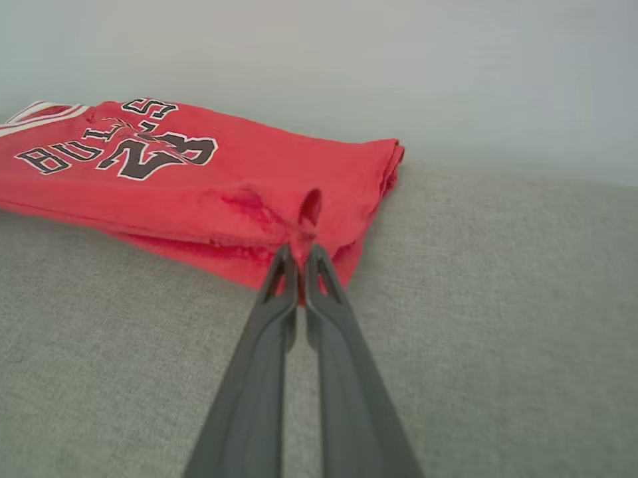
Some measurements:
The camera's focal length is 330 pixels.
Query: Tell me if the pale wall seen at (404, 66) is beyond 20 centimetres from the camera.
Result: yep
Query: How far back from the lens is the spot at pixel (92, 140)?
Result: About 29 centimetres from the camera.
Query: Let me check the distance from the pale wall seen at (404, 66) to the spot at pixel (172, 176).
Result: I get 28 centimetres.
Query: Along the viewing direction, how far away is the spot at pixel (172, 176)?
Result: Its depth is about 25 centimetres.
Query: Checking: how far is the spot at pixel (428, 52) from my camera right now?
Result: About 35 centimetres.
Query: Calculate the distance from the spot at pixel (428, 52) to the spot at pixel (92, 140).
Result: Approximately 35 centimetres.
Query: is the spot at pixel (433, 202) further away than 63 centimetres from cam
Result: nope
Query: I want the one farther from the camera, the spot at pixel (20, 222) or the spot at pixel (44, 83).
Result: The spot at pixel (44, 83) lies farther out.
